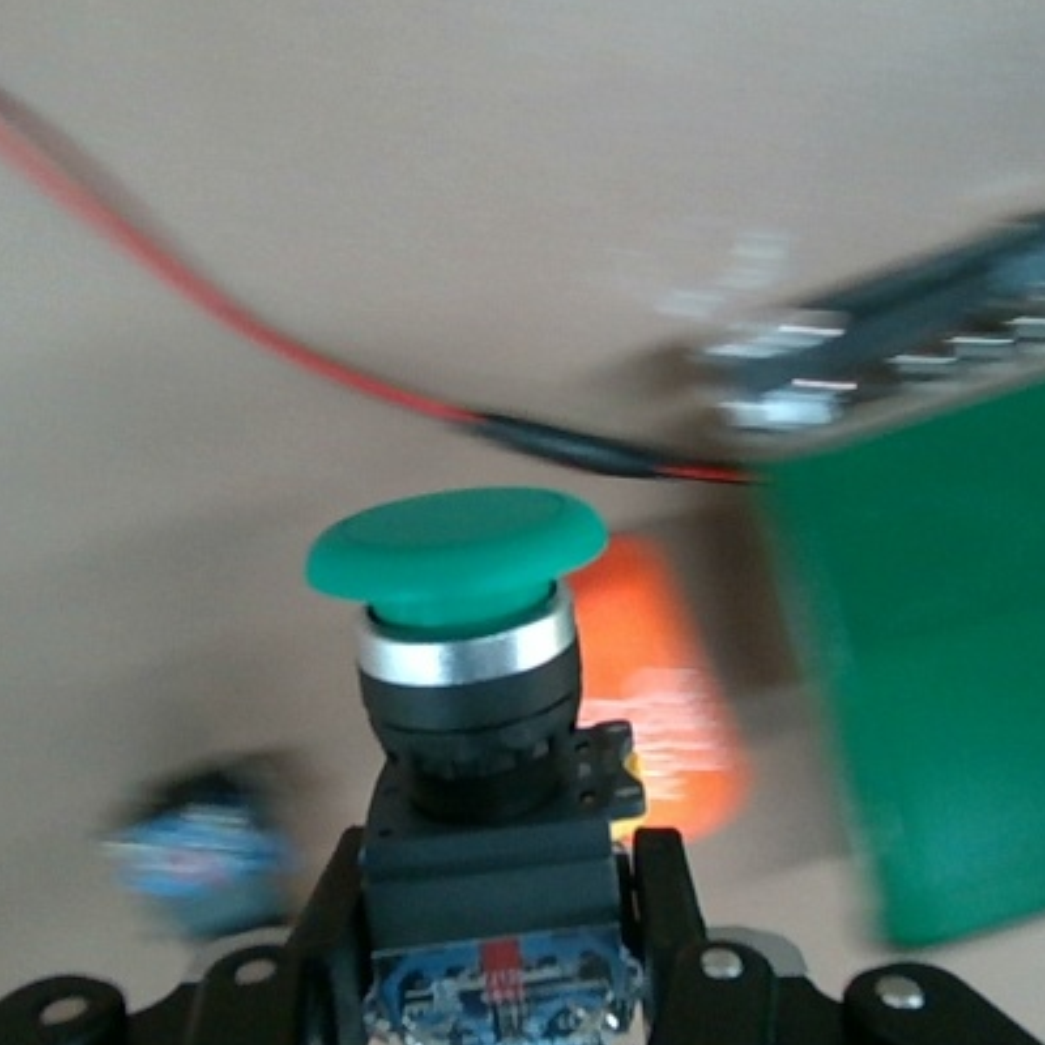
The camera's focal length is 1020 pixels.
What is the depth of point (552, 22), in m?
0.26
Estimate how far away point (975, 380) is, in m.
0.23
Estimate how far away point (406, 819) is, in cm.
13.2
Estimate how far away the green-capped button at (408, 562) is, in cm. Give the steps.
True size ~ 3.5 cm
Endpoints: (309, 562), (586, 562)
Size in the image = 586 - 309 = 277 px
Distance = focal length * true size / size in the image = 1020 * 3.5 / 277 = 12.9 cm
